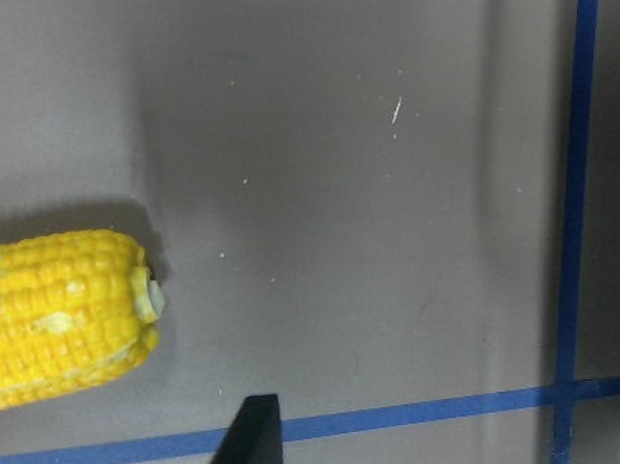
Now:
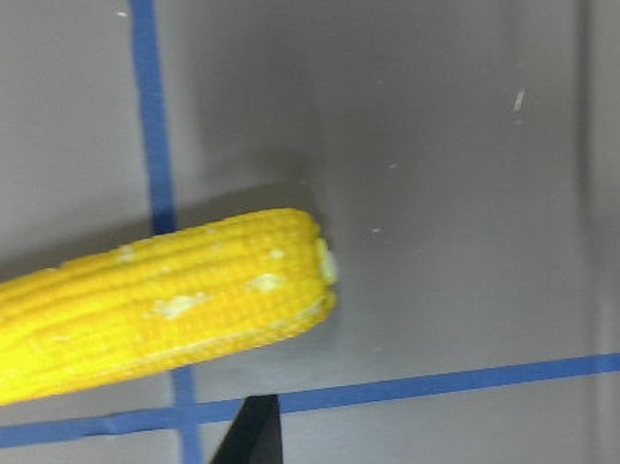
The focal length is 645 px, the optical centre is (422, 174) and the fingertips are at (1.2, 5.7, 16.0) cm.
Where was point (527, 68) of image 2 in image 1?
[408, 75]
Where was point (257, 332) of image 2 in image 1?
[46, 383]
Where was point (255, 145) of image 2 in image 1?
[76, 152]
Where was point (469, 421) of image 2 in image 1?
out of view
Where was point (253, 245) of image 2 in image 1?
[46, 275]
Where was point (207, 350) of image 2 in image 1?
out of view
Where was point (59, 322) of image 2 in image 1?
out of view
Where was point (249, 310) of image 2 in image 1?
[34, 356]
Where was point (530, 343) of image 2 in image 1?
[399, 384]
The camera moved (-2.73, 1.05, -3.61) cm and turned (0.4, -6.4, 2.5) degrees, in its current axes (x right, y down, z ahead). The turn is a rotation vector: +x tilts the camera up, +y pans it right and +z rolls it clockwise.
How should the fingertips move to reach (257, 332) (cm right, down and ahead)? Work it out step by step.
Same point in image 1: (46, 383)
Lens distortion: small
Corrected for the turn = (46, 383) rotated by (-0.4, 6.4, -2.5) degrees = (145, 390)
Shift in x = 145 - 257 = -112 px
Pixels from centre = 145 - 422 = -277 px
Depth = (focal length * move right - pixels from centre * move ahead) / shift = (645 * (-2.73) - (-277) * (-3.61)) / (-112) = (-1760.85 - 999.97) / (-112) = -2760.82 / (-112) = 24.7 cm
Right of the camera = (x - centre x) * depth / focal length = (257 - 422) * 24.7 / 645 = -6.3 cm
Down from the camera = (y - centre y) * depth / focal length = (332 - 174) * 24.7 / 645 = 6.1 cm
Offset = (right, down, depth) - fingertips = (-6.3, 6.1, 24.7) - (1.2, 5.7, 16.0) = (-7.5, 0.4, 8.7) cm
Is that point where the fingertips would close? no
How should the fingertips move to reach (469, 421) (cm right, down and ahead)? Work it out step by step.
Same point in image 1: out of view, so can't triangulate
Estimated depth: about 31.8 cm
Right of the camera = (x - centre x) * depth / focal length = (469 - 422) * 31.8 / 645 = 2.3 cm
Down from the camera = (y - centre y) * depth / focal length = (421 - 174) * 31.8 / 645 = 12.2 cm
Offset = (right, down, depth) - fingertips = (2.3, 12.2, 31.8) - (1.2, 5.7, 16.0) = (1.1, 6.5, 15.8) cm
Is that point where the fingertips would close? no
